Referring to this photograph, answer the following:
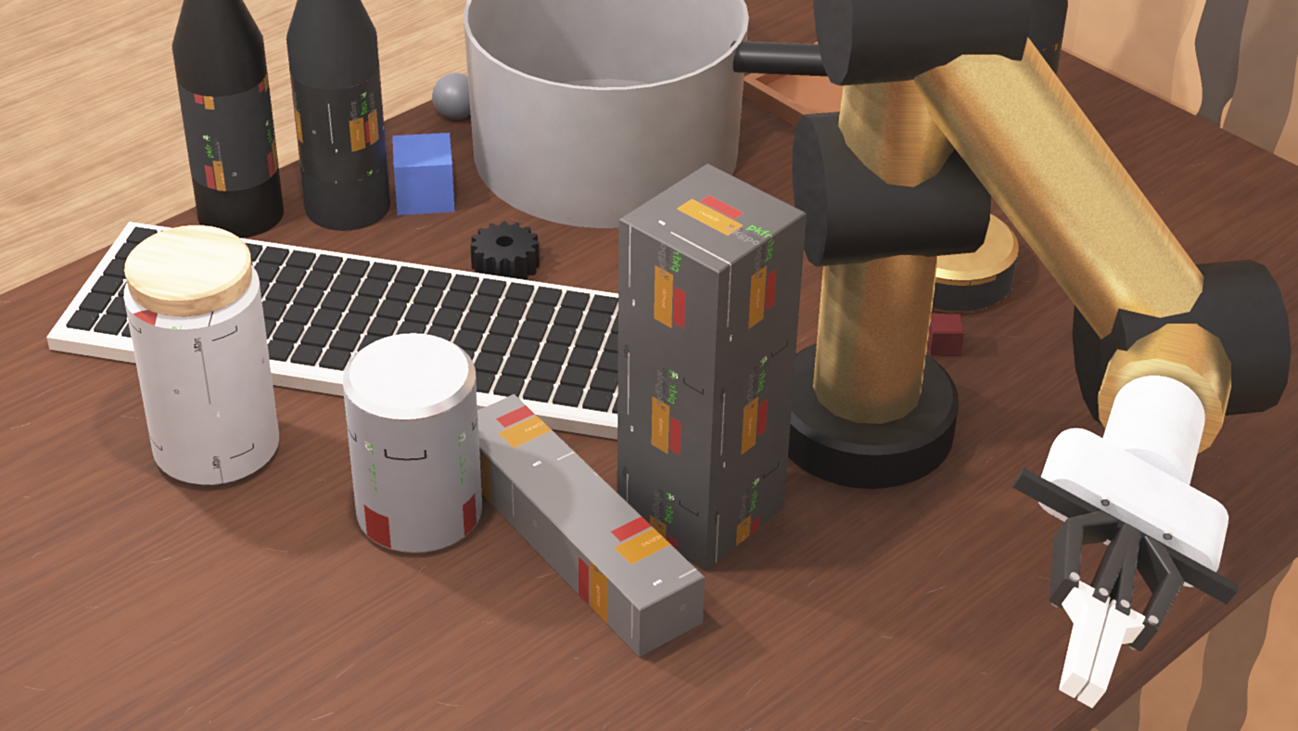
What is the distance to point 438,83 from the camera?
1542 mm

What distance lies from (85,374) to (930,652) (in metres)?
0.565

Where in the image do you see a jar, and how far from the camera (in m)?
[201,354], 1.175 m

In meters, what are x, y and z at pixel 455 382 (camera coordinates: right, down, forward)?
(-0.107, 0.010, 1.151)

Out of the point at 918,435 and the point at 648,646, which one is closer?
the point at 648,646

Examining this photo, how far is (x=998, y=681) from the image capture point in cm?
113.4

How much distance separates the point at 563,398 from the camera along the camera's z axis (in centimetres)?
128.6

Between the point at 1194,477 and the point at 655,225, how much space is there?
0.398 metres

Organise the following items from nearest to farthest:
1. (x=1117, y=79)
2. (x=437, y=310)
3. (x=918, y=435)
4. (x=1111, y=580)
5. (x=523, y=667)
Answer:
(x=1111, y=580)
(x=523, y=667)
(x=918, y=435)
(x=437, y=310)
(x=1117, y=79)

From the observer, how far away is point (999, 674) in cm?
113.7

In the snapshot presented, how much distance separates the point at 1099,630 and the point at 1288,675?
953 mm

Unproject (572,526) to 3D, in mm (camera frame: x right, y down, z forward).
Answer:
(-43, 90, 1168)

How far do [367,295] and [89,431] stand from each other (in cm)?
20.1

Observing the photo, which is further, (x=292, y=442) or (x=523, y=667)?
(x=292, y=442)

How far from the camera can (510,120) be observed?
142.3cm

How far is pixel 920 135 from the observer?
1106 mm

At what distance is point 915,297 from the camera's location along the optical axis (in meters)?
1.190

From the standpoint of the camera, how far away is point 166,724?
3.615 feet
